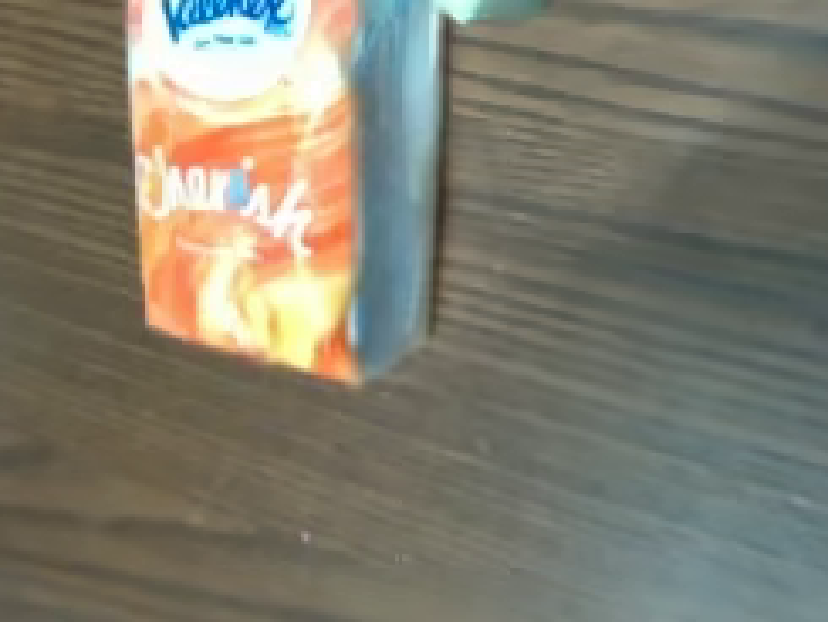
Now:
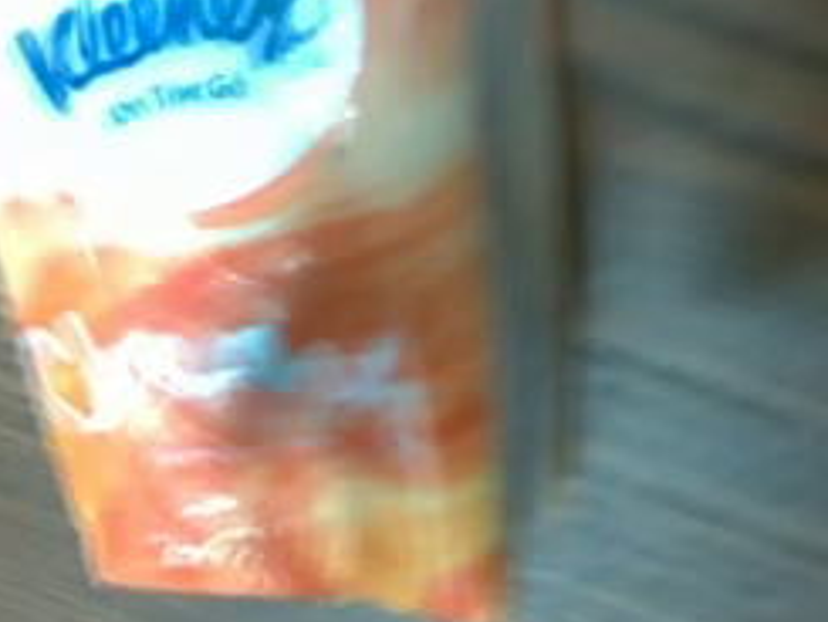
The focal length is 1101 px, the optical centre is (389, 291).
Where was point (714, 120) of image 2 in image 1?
out of view
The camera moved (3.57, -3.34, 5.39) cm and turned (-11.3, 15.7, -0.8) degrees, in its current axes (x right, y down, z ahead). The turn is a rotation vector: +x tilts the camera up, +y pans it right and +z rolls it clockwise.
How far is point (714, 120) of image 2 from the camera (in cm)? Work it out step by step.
Match in image 1: out of view, so can't triangulate
Estimated depth ≈ 10.6 cm
